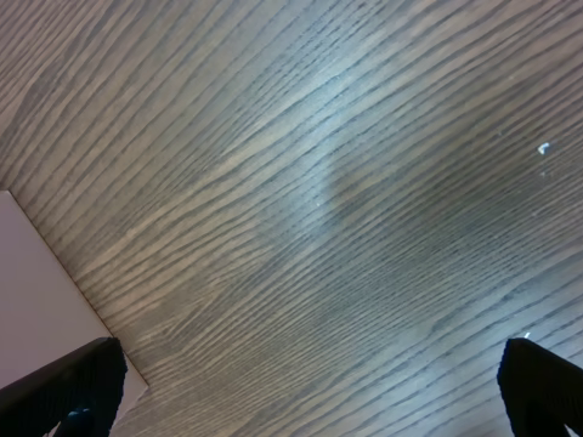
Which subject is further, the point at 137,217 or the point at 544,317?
the point at 137,217

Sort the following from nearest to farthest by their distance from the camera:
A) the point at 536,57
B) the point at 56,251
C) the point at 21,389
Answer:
the point at 21,389 → the point at 536,57 → the point at 56,251

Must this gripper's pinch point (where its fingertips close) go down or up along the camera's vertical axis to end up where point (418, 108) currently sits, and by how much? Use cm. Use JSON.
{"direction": "up", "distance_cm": 9.7}

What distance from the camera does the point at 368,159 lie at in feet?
0.766

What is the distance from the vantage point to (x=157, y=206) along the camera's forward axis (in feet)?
0.901

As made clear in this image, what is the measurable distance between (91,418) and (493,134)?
8.68 inches

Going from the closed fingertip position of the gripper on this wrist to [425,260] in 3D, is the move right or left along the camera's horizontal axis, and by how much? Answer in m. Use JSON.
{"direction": "right", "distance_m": 0.079}

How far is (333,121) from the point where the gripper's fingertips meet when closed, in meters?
0.167

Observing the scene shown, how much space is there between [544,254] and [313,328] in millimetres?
150

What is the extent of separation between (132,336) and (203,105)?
0.184 m

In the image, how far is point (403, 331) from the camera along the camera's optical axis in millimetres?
253

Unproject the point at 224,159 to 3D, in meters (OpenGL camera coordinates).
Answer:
(-0.043, 0.038, -0.255)

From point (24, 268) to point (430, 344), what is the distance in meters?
0.280

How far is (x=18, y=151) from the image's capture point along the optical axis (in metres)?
0.291

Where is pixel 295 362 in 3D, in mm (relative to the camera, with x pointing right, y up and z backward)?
(3, -101, -278)

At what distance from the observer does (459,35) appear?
20.7 centimetres

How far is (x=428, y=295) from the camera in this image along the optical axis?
0.800 feet

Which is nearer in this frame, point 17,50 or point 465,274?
point 465,274

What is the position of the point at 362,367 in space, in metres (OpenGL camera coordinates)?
(0.049, -0.101, -0.266)

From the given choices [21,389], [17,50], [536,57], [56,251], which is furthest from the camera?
[56,251]

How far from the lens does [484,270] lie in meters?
0.232

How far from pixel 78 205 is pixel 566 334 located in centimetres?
33.5

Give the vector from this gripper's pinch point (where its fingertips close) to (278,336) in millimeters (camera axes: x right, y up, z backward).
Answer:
(-12, -48, -181)

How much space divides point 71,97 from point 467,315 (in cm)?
29.7

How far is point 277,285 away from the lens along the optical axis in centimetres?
26.7

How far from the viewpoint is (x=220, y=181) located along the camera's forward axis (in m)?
0.259

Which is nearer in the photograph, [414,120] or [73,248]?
[414,120]
